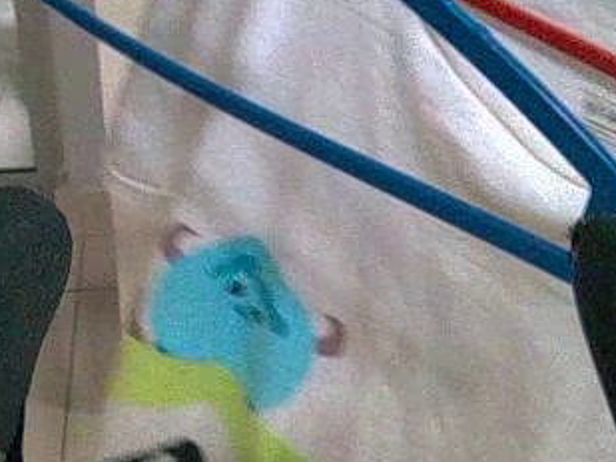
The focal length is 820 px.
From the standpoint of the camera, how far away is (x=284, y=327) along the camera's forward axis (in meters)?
0.374

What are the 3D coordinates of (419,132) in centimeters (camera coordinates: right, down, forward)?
(4.0, -3.6, 29.8)

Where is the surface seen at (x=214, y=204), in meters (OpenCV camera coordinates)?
(-0.044, -0.012, 0.373)

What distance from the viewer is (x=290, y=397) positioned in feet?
1.243

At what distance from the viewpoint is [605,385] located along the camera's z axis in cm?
9.8

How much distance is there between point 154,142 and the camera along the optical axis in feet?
1.254

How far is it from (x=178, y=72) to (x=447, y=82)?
10.8cm

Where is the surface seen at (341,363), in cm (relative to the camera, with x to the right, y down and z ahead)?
(1.5, 5.9, 36.8)

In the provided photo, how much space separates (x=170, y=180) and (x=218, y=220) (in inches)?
1.23

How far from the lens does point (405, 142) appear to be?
300 mm

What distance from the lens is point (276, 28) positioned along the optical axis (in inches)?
12.40

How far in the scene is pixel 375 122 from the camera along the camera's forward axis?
304 millimetres

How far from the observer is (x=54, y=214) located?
0.096 meters

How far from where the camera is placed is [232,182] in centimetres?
36.7
